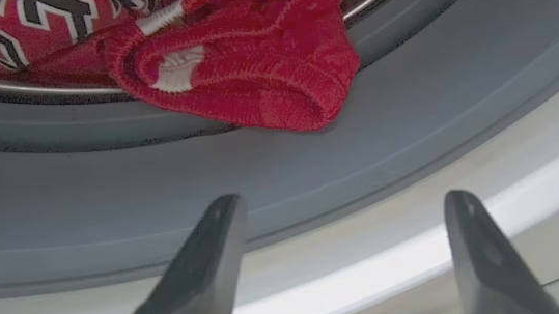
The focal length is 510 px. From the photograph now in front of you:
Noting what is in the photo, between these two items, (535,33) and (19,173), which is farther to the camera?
(19,173)

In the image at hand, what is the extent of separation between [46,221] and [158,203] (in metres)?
0.037

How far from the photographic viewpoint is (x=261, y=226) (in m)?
0.190

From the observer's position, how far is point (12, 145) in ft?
0.673

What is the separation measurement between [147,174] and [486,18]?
13.7 cm

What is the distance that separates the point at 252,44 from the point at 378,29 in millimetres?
49

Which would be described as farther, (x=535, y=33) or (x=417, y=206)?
(x=417, y=206)

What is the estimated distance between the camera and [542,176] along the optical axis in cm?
21.4

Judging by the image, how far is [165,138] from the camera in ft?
0.698

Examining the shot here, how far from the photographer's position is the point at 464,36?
0.164 meters

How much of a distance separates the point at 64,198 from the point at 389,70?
0.127m

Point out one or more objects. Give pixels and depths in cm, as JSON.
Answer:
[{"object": "clothes", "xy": [275, 52], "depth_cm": 19.1}]

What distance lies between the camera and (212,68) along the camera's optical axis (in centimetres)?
19.2

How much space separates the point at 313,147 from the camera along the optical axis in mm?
195

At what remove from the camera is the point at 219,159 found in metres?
0.204

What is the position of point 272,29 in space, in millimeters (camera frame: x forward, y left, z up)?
(188, 3, 47)

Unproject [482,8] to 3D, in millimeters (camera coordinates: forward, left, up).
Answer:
(158, -67, 48)
